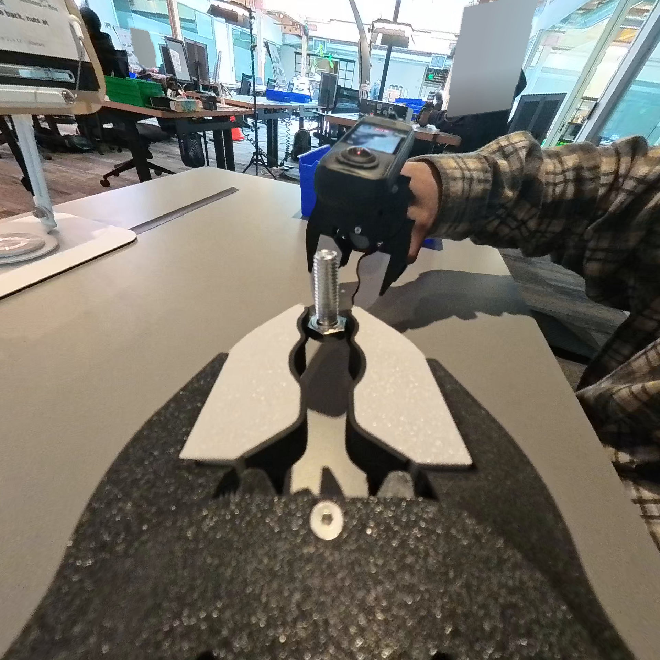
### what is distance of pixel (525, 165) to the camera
28.3 cm

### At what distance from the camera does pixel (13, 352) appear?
23.0 cm

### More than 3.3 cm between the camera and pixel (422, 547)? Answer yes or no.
Yes

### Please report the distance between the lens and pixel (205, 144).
332.5 cm

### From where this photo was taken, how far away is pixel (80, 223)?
40.8 cm

